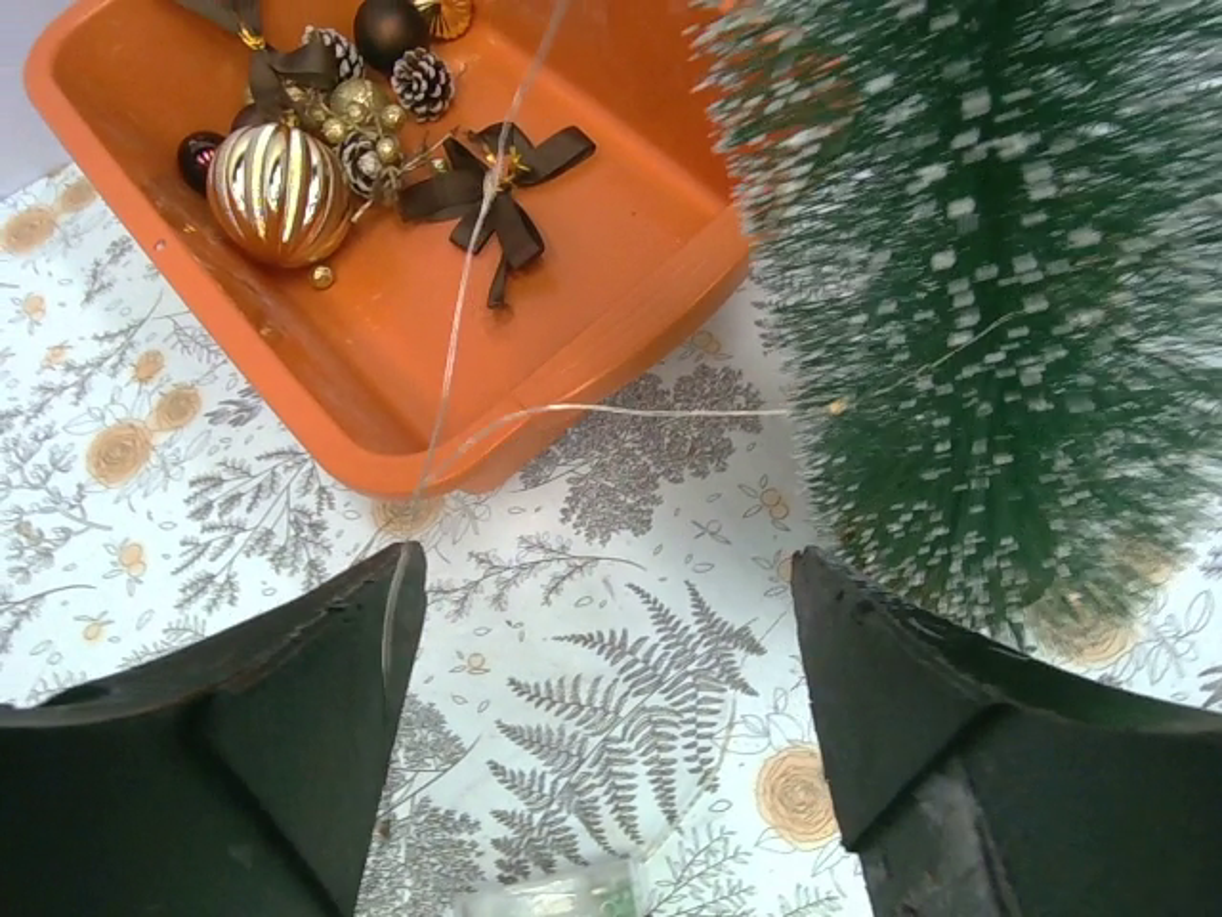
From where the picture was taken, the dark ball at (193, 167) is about 453 millimeters away.
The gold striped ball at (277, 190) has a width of 72 millimeters.
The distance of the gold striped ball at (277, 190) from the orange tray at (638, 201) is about 197 millimeters.
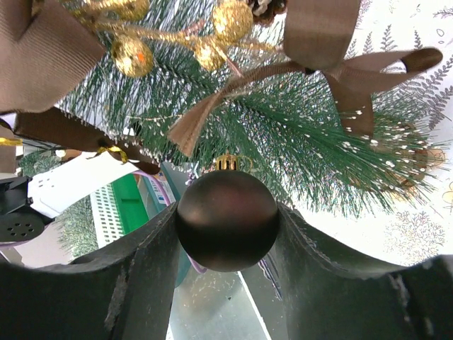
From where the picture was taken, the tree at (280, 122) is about 182 millimeters away.
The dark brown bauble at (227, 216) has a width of 45 millimeters.
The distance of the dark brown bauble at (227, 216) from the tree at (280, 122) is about 88 millimeters.
